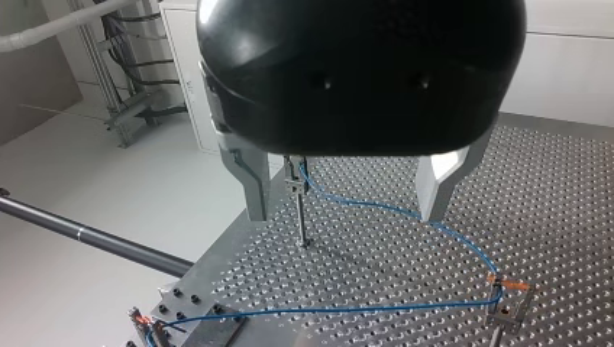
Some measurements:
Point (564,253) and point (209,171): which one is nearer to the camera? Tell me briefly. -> Should be point (564,253).
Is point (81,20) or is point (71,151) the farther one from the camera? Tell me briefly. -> Point (71,151) is further.
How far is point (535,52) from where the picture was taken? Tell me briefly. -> Approximately 1.27 m.
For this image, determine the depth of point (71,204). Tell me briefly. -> Point (71,204) sits about 1.96 m away.
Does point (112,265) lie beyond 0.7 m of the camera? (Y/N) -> Y
